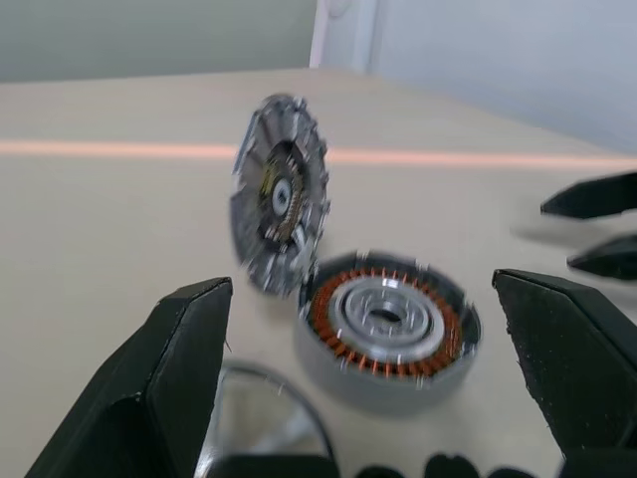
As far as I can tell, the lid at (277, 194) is one hundred seventy-four millimetres from the camera.
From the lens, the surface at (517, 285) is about ninety-three millimetres away.
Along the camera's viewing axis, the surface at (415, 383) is one hundred fifty-nine millimetres out.
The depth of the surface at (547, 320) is eighty millimetres.
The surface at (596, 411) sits sixty-six millimetres from the camera.
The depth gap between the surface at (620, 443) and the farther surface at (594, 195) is one hundred ninety-nine millimetres.
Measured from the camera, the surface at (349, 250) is two hundred sixty millimetres away.
